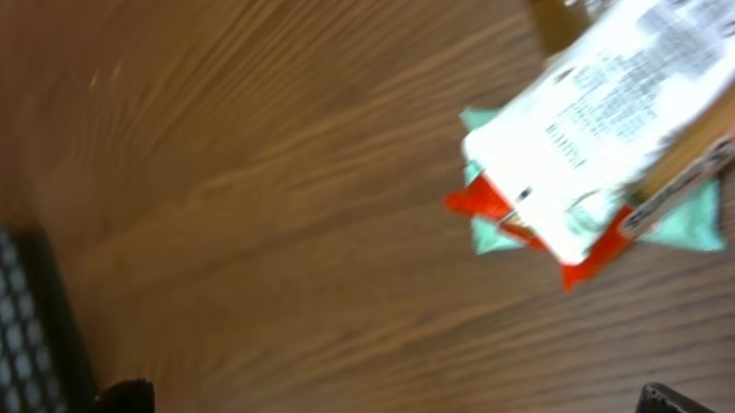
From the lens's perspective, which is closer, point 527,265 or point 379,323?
point 527,265

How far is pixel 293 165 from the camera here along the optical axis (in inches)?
16.53

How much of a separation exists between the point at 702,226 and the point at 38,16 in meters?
0.754

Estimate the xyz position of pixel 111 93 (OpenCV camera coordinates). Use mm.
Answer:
(-280, -125, 575)

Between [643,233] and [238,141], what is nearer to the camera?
[643,233]

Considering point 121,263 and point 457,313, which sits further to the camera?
point 121,263

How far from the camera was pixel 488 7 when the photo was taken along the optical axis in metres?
0.305

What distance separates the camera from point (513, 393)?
32.4 cm

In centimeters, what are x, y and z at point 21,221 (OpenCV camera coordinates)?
(-51.7, 2.3, 77.9)

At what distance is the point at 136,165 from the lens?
56.3 cm

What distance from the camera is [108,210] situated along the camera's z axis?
0.614 m

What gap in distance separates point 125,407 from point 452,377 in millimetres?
297

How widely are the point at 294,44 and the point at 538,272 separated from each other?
0.252 m

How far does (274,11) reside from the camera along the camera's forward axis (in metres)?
0.412

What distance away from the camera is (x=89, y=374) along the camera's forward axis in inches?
27.37

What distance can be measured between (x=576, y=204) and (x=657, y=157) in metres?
0.036

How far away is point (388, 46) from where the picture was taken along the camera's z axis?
1.152ft

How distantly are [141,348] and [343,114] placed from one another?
0.414 m

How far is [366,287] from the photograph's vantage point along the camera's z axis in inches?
15.31

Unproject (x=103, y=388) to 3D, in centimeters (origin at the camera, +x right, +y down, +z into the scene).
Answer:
(-35.2, 24.5, 68.5)

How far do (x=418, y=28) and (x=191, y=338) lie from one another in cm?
39.7

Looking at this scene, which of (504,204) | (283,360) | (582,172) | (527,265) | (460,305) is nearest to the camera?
(582,172)

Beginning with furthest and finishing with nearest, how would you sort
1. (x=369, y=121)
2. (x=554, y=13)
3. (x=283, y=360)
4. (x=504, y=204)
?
(x=283, y=360) → (x=369, y=121) → (x=554, y=13) → (x=504, y=204)
